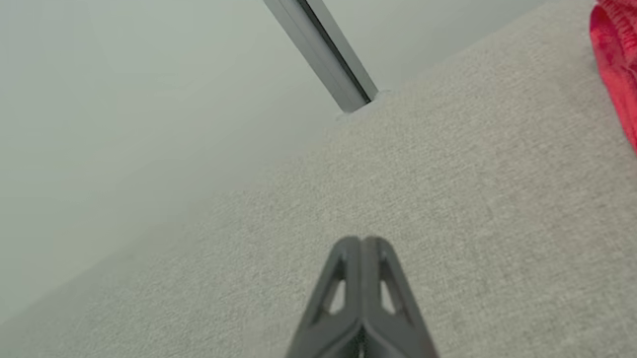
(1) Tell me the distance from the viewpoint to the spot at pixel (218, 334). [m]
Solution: 0.287m
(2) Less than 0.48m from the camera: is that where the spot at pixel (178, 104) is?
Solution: no
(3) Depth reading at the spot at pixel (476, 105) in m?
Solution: 0.312m
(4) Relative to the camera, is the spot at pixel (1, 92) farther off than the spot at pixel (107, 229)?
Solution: no
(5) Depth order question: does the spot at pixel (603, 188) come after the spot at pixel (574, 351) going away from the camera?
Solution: yes
